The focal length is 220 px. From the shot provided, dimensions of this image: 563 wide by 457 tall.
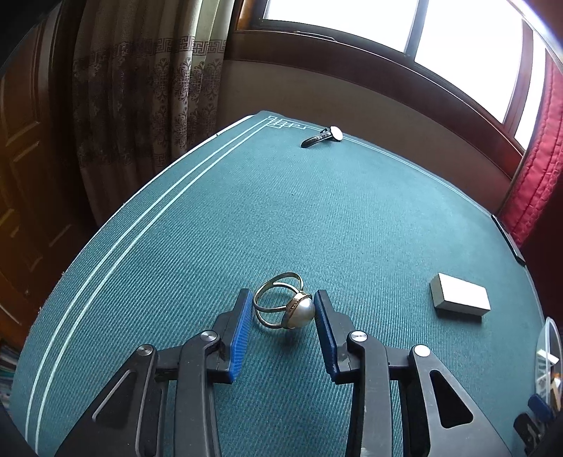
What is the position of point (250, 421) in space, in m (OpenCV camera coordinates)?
(-0.017, 0.097, 0.083)

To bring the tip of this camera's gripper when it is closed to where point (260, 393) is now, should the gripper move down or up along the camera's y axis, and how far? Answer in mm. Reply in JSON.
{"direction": "down", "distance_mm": 50}

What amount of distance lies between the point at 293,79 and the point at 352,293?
617 mm

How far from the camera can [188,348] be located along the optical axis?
0.224 feet

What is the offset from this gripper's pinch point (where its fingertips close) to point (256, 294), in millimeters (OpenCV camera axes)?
(-15, 0, 0)

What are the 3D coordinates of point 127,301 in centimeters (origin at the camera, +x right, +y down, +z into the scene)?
(-10.2, 4.2, 11.2)

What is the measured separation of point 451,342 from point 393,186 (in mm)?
236

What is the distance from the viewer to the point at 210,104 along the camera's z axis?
1.912ft

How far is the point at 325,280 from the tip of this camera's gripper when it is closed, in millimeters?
41

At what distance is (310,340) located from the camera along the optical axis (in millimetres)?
122

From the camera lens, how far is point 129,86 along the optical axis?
41.7 centimetres

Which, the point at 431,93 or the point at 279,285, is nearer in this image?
the point at 279,285

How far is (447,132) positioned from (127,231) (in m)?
0.764

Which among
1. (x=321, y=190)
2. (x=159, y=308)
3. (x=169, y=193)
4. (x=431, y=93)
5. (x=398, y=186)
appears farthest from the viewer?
(x=431, y=93)

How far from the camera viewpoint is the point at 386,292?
157 millimetres

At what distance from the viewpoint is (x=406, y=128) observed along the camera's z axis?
49.7 centimetres

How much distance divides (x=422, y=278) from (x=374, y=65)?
58.2 centimetres

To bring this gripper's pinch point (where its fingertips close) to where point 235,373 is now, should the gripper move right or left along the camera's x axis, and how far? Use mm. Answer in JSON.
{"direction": "left", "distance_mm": 17}

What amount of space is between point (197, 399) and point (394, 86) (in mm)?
699

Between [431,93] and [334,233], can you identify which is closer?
[334,233]

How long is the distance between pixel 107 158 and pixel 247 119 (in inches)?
23.31

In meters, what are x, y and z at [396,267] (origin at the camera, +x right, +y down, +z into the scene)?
(0.104, 0.027, 0.178)

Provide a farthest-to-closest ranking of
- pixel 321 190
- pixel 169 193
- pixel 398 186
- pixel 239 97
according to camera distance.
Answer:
pixel 239 97 → pixel 398 186 → pixel 321 190 → pixel 169 193

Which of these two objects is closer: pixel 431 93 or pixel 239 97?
pixel 431 93

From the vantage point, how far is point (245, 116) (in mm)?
616

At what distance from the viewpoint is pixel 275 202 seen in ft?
0.678

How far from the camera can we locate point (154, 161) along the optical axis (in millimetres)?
623
